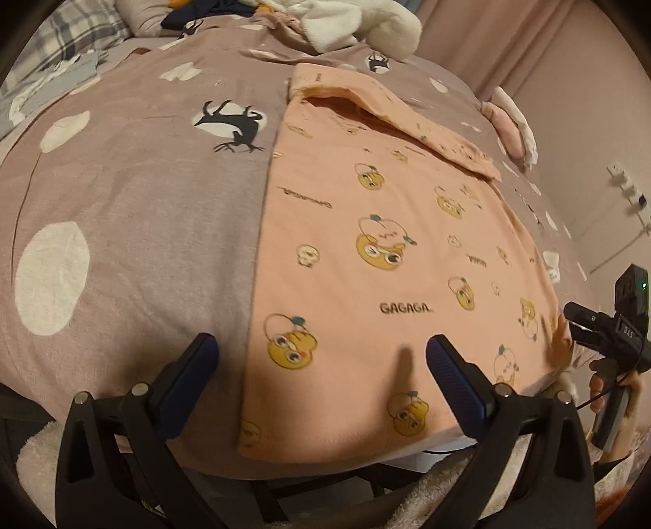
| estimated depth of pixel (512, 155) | 0.617m |
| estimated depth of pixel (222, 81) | 0.225m |
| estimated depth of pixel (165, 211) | 0.116m |
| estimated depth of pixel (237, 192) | 0.140m |
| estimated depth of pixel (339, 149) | 0.190m |
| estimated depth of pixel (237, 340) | 0.101m |
